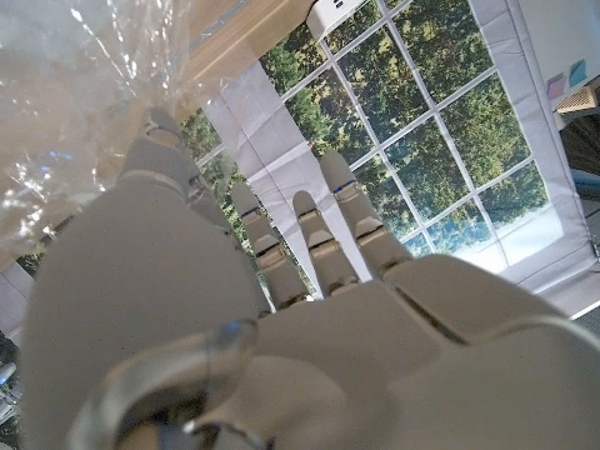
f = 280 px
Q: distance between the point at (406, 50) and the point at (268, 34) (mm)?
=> approximately 301 mm
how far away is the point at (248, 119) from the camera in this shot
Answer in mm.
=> approximately 596 mm
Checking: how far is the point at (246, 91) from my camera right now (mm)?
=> approximately 586 mm
